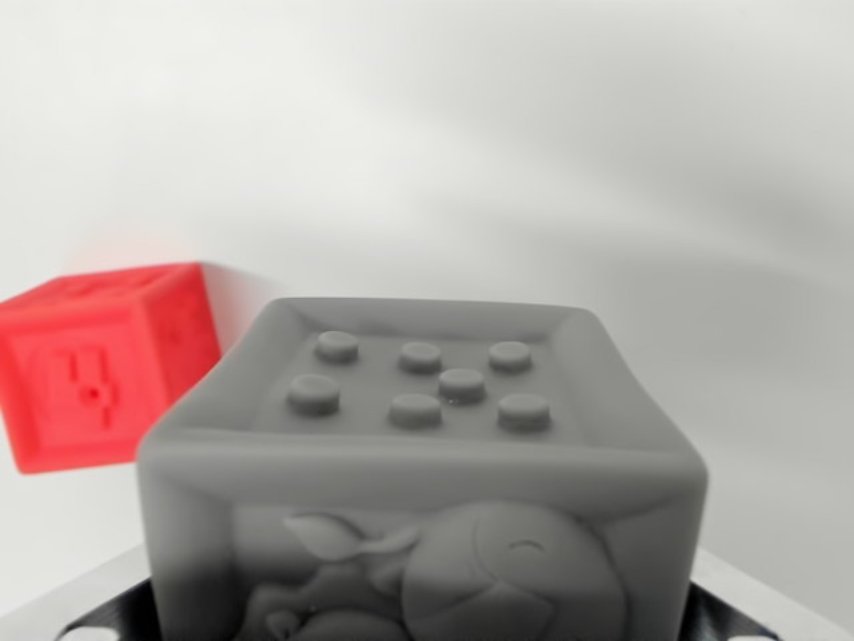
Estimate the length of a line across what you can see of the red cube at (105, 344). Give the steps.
True span ≈ 6.7 cm
Edges: (98, 274), (119, 461)
Span in the image = √((119 − 98)² + (461 − 274)²) = 188 px
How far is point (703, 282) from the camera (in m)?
0.254
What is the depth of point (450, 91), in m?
0.235
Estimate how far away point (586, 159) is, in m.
0.242
